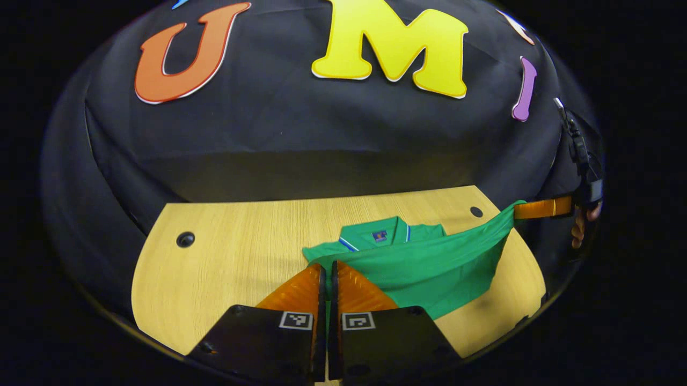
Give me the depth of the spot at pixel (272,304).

~7.2 centimetres

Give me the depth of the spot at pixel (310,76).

~17.9 centimetres

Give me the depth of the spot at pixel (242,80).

~15.5 centimetres

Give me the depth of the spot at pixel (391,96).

~21.5 centimetres

